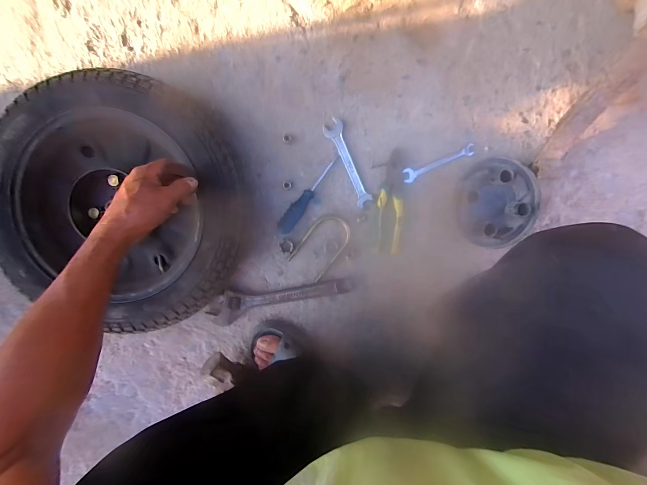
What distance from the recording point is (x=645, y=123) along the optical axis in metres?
0.557

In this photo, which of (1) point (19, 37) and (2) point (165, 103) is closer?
(2) point (165, 103)

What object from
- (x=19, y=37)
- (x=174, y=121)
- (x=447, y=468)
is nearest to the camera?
(x=447, y=468)

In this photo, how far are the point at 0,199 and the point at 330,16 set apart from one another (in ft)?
2.095

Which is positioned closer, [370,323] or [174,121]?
[174,121]

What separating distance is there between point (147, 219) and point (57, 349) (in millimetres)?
173

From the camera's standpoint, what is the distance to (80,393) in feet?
0.996

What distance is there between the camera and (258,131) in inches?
21.61

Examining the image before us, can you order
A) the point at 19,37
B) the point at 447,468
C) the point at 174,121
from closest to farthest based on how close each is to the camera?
the point at 447,468
the point at 174,121
the point at 19,37

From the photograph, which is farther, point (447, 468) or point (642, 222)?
point (642, 222)

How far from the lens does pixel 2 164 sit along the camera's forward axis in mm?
492

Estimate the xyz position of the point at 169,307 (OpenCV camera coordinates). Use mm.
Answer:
(-273, 116, 525)

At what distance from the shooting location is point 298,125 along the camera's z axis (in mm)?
553

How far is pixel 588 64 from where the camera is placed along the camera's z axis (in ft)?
1.794

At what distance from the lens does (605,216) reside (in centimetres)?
56.0

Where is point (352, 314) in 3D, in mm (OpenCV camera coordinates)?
(60, 150, 612)

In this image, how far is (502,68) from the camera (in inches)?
21.25

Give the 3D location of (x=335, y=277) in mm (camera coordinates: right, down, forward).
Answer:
(23, 70, 589)

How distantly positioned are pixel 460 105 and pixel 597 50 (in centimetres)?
26.8

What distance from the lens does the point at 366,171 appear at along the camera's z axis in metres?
0.564

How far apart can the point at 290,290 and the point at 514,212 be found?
45.2 cm

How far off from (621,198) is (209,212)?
77.6 centimetres

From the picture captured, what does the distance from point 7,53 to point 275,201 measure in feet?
1.803
